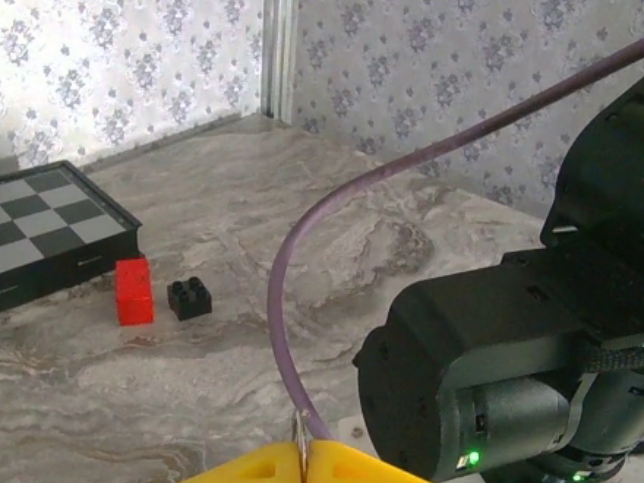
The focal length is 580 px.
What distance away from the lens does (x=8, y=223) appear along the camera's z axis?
21.30 inches

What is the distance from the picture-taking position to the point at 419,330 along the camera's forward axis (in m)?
0.189

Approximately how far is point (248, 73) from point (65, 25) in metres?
0.340

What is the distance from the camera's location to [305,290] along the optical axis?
1.848ft

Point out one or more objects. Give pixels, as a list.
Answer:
- keyring [300,433]

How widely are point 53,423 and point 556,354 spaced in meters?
0.357

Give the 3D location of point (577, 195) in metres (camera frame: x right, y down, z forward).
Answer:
(0.094, -0.017, 0.216)

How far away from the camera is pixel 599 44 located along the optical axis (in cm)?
69.9

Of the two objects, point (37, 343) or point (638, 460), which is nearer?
point (638, 460)

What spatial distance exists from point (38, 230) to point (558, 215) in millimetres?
475

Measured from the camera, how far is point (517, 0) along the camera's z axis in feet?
2.412

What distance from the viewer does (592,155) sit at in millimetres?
210

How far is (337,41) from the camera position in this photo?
3.001ft

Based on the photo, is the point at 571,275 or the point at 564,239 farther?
the point at 564,239

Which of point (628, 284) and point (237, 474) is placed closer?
point (237, 474)

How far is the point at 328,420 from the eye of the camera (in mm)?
430

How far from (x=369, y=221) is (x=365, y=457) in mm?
612

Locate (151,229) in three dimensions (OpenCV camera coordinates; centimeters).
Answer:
(-18.9, -1.4, 62.9)
